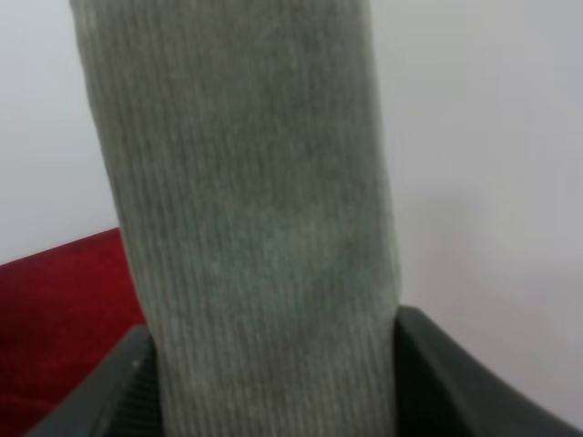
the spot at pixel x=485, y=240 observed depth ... 38.8 cm
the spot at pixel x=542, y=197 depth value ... 36.5 cm
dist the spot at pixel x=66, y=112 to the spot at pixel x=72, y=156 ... 2.8 cm
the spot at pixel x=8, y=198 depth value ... 38.3 cm
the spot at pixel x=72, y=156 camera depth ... 36.8 cm
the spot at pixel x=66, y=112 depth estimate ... 35.7 cm
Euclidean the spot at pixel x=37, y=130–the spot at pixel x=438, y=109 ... 26.0 cm
